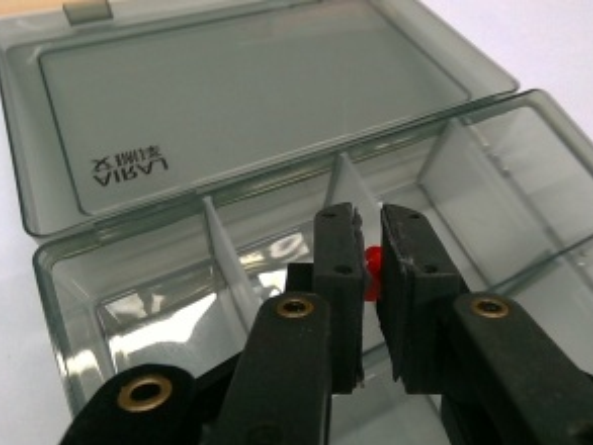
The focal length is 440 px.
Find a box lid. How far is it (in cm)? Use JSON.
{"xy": [164, 106], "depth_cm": 18.9}
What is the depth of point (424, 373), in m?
0.083
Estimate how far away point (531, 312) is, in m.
0.165
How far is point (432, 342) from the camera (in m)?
0.081
